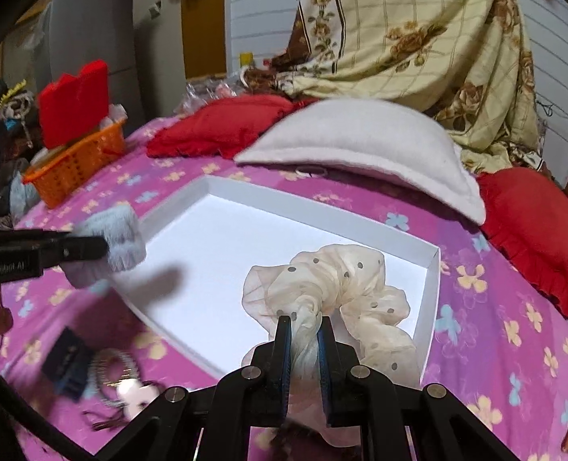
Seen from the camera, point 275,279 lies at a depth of 5.3 in.
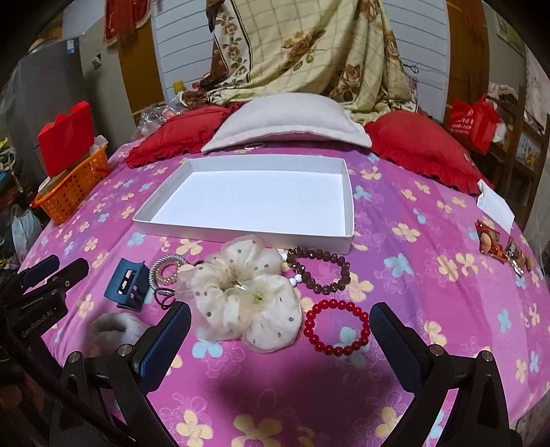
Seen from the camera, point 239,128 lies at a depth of 18.8 in.
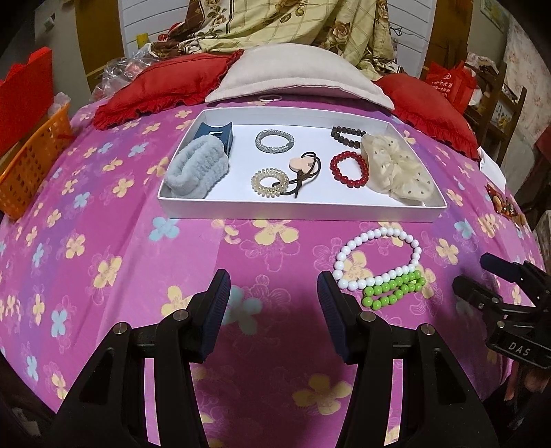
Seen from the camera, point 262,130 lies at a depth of 12.0 in.
